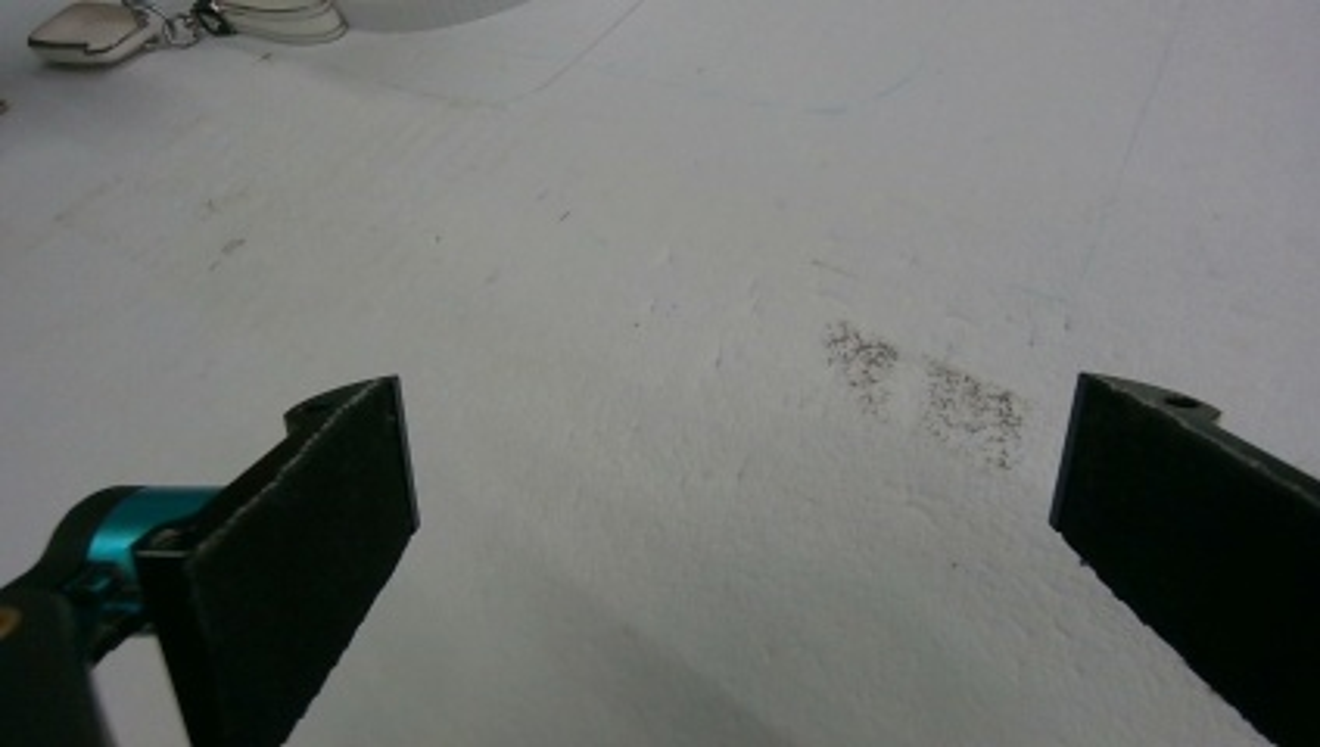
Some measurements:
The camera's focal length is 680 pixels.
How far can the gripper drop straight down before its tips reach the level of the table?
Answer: 49 millimeters
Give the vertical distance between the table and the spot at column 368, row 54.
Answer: 0 millimeters
